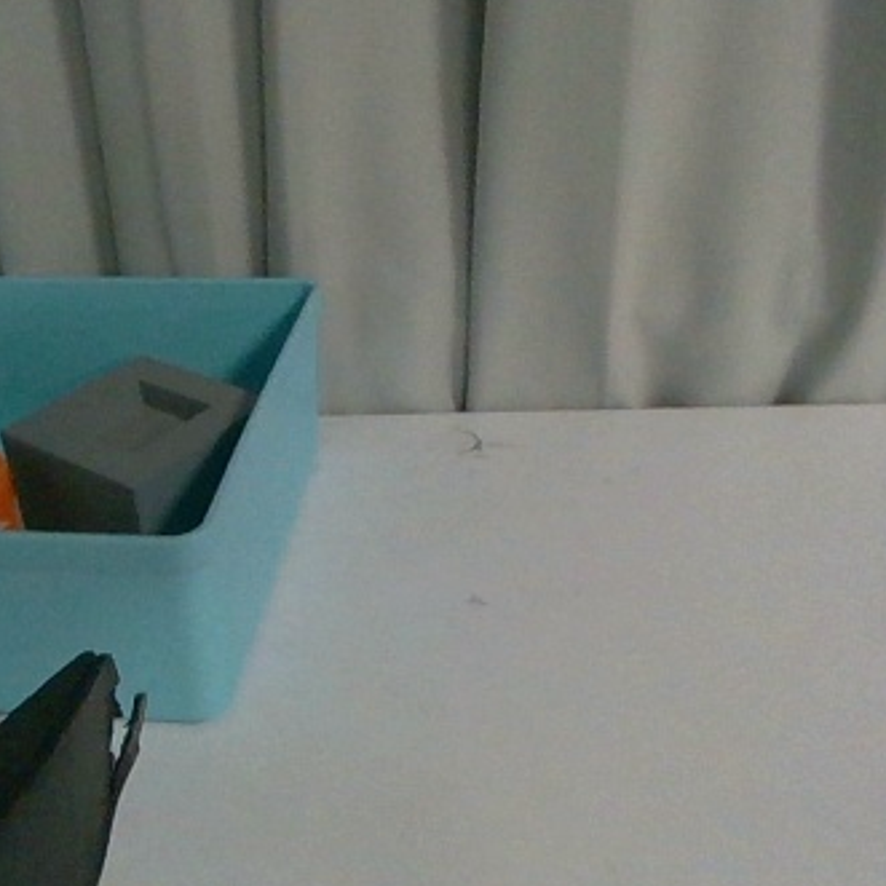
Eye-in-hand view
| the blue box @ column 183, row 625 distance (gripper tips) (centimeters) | 32.2 |
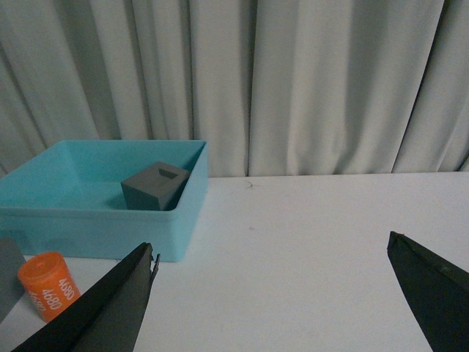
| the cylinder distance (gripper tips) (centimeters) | 32.2 |
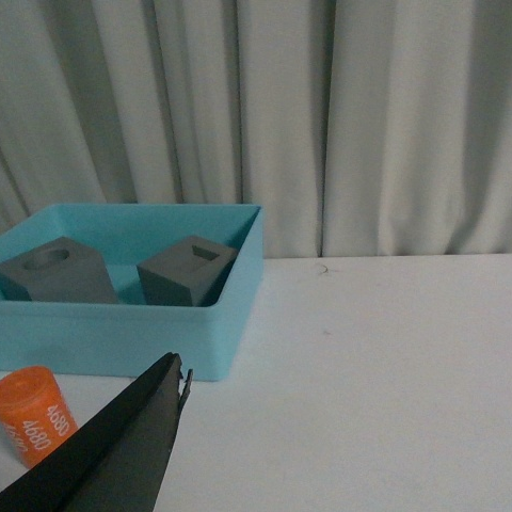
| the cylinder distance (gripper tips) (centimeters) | 32.1 |
